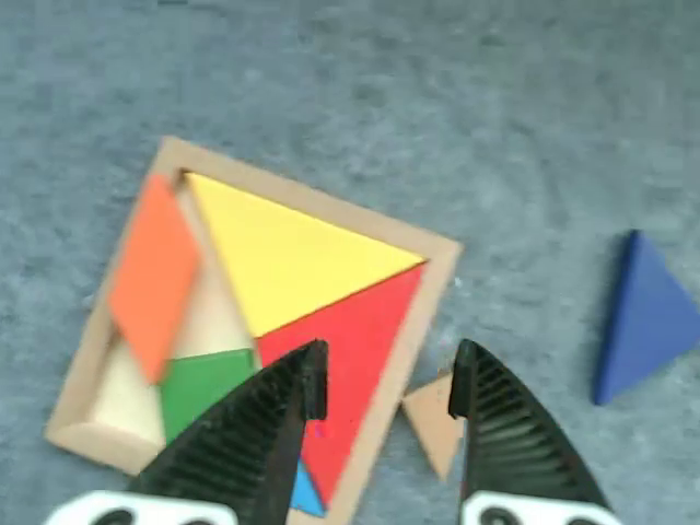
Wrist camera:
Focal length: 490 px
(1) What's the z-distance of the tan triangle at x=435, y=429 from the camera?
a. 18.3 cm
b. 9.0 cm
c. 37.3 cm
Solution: a.
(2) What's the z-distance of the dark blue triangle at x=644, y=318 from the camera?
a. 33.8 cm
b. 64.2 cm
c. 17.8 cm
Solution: c.
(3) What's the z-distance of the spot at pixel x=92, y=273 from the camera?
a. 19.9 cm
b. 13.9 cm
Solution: a.
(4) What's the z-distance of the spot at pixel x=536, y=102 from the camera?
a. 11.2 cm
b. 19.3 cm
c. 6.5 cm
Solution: b.
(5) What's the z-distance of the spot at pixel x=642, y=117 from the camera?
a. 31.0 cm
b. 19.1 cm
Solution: b.
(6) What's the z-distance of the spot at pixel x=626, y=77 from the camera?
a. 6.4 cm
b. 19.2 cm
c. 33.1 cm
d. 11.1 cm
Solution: b.
